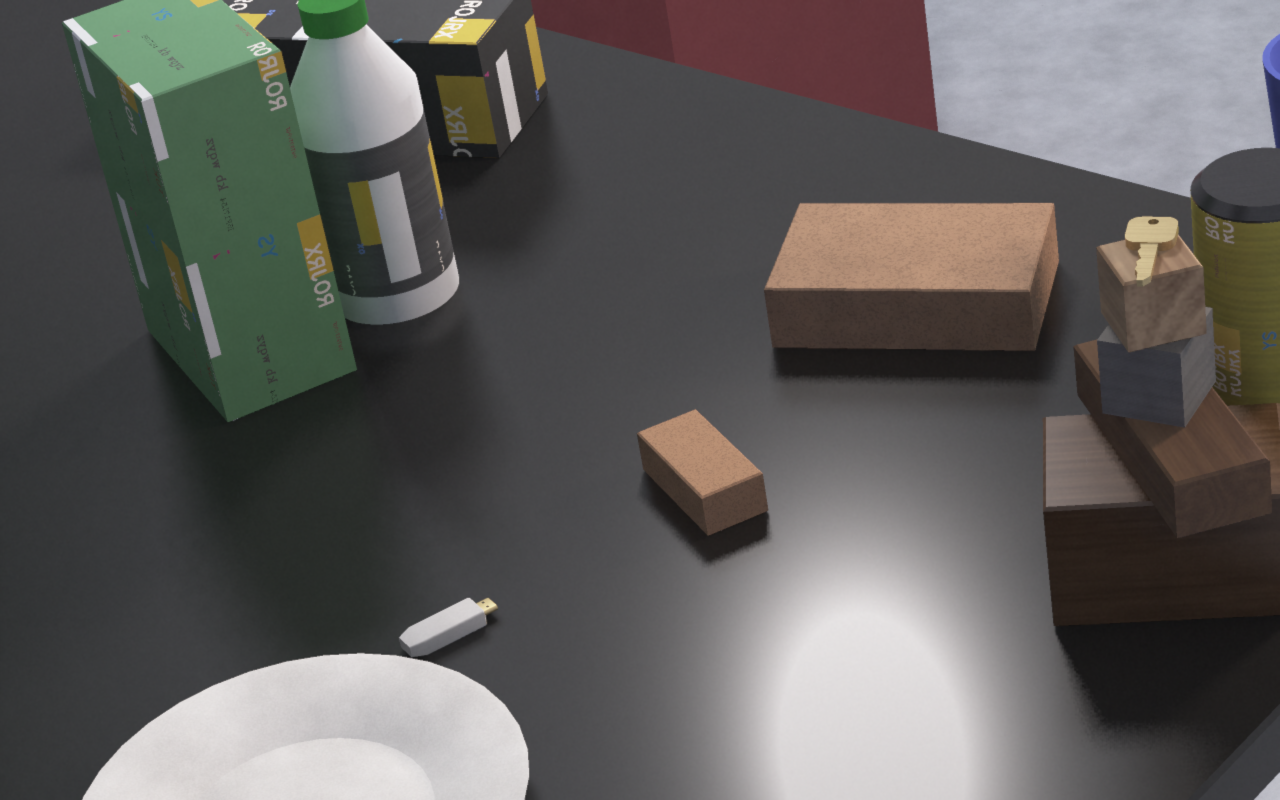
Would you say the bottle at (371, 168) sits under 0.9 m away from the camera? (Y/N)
N

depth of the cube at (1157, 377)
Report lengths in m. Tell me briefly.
I'd say 1.077 m.

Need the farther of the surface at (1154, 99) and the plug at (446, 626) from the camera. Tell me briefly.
The surface at (1154, 99) is deeper.

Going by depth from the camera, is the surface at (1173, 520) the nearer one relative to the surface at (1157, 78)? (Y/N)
Y

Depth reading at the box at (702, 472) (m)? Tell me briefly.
Close to 1.215 m.

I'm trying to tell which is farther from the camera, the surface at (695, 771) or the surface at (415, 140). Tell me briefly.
That's the surface at (415, 140).

